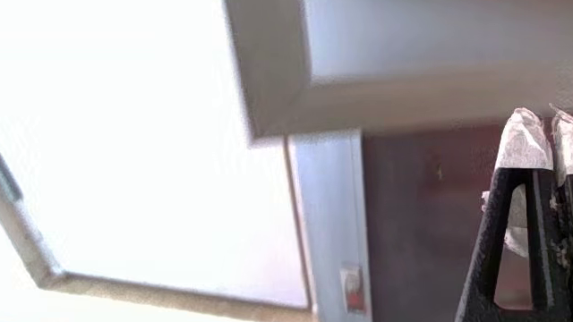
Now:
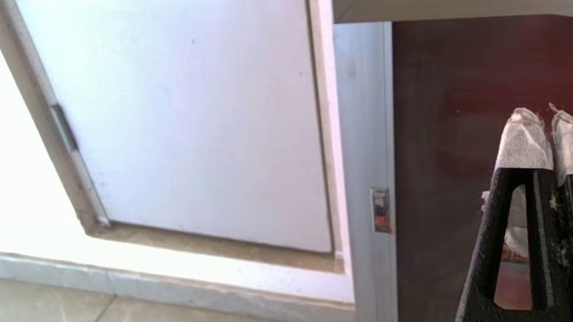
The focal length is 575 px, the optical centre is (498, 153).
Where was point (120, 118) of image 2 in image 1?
[67, 166]
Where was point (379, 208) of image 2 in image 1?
[351, 290]
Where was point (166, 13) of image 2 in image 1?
[111, 55]
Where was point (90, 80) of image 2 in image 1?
[31, 126]
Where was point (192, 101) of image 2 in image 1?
[146, 149]
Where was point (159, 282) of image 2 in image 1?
out of view
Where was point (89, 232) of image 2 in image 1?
[40, 284]
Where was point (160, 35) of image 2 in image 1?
[105, 78]
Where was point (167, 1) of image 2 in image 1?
[111, 42]
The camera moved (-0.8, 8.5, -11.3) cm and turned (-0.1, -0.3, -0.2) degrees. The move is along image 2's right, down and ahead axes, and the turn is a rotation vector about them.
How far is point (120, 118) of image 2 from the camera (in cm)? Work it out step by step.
Same point in image 1: (67, 166)
Lens distortion: too large to triangulate
Estimated depth ≈ 107.5 cm
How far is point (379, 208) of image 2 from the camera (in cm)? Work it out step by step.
Same point in image 1: (351, 290)
Lens distortion: small
Corrected for the turn = (351, 290) rotated by (0.1, 0.3, 0.2) degrees = (354, 288)
Shift in y = 288 − 208 = 80 px
Pixels from centre = 288 − 153 = 135 px
Depth = (focal length × move down − pixels from centre × move ahead) / shift = (575 × 8.5 − 135 × (-11.3)) / 80 = (4887.5 − (-1525.5)) / 80 = 6413 / 80 = 80.2 cm
